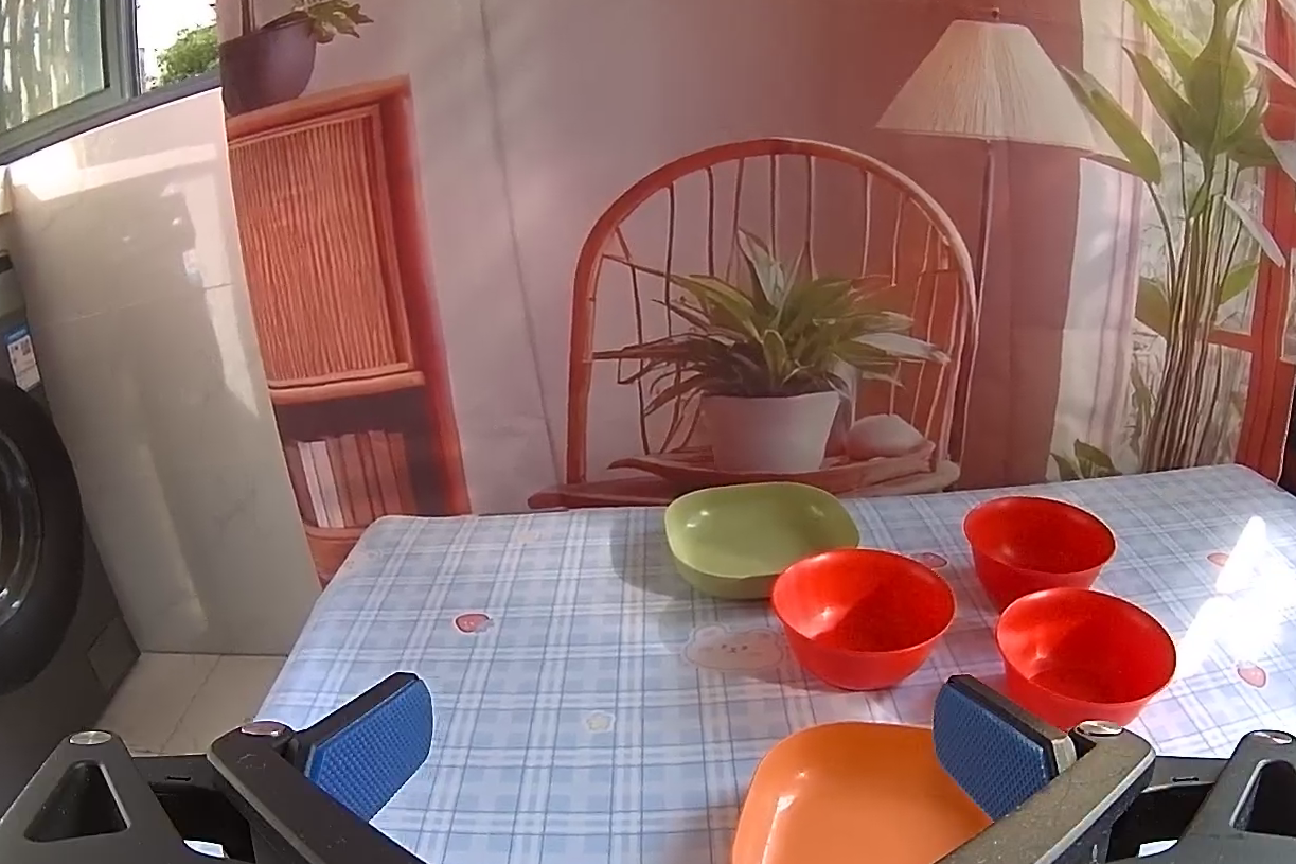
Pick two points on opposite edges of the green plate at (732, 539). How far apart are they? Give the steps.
Actual size: about 14.7 cm
Edges: (671, 552), (855, 525)
Size in the image = sqrt((855 - 671)^2 + (552 - 525)^2) = 186 px
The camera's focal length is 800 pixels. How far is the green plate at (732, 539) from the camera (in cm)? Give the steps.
Distance = focal length * actual size / size in the image = 800 * 14.7 / 186 = 63.2 cm
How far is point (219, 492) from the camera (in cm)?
119.1
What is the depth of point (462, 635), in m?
0.545
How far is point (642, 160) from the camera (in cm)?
67.0
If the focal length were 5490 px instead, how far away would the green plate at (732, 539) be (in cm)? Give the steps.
Distance = focal length * actual size / size in the image = 5490 * 14.7 / 186 = 433.9 cm
